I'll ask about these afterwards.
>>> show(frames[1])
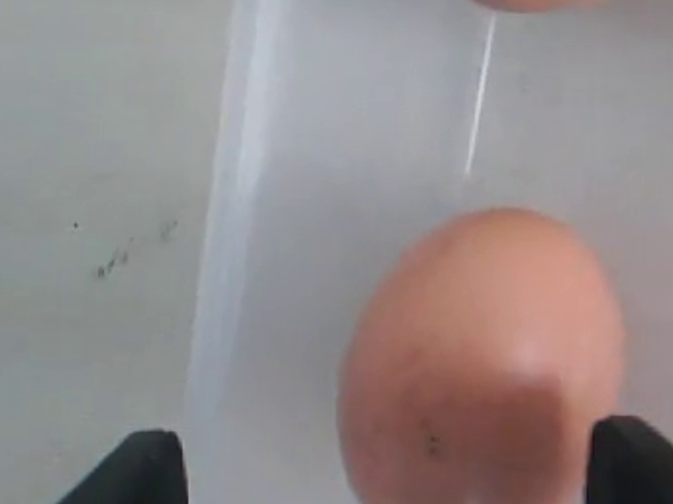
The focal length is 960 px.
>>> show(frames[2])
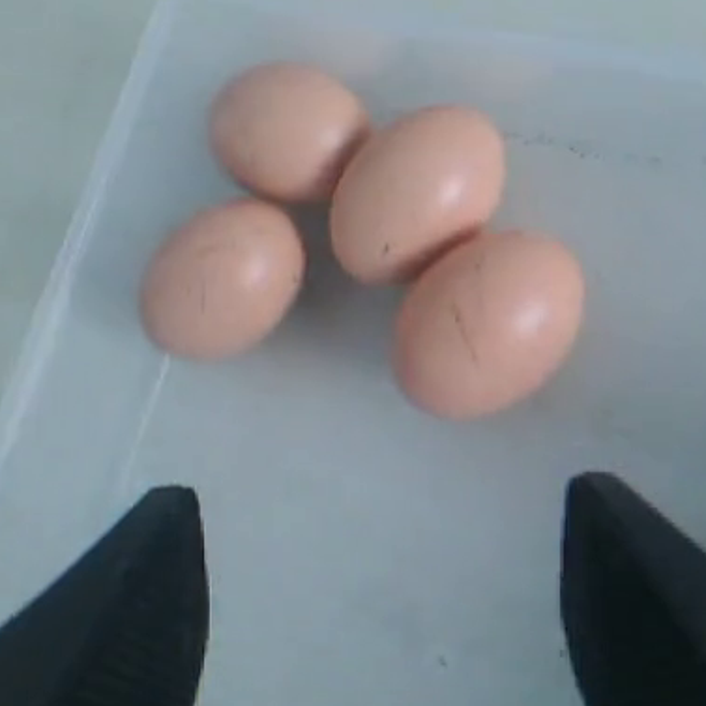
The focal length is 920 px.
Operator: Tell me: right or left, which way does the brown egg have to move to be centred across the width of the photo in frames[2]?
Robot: Left.
